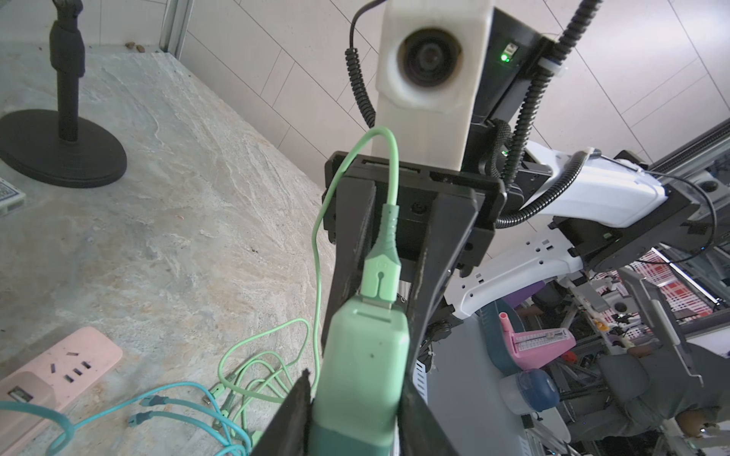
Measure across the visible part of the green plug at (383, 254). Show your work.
True size ~ 1.0 cm
Edges: (369, 253), (398, 257)
Apparent size = sqrt((398 - 369)**2 + (257 - 253)**2) = 29 px
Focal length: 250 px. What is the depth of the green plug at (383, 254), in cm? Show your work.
Distance from the camera = focal length * true size / apparent size = 250 * 1.0 / 29 = 8.6 cm
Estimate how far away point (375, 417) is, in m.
0.07
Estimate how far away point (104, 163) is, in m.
0.34
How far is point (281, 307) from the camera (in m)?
0.41
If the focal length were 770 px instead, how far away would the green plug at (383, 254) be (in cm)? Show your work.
Distance from the camera = focal length * true size / apparent size = 770 * 1.0 / 29 = 26.6 cm
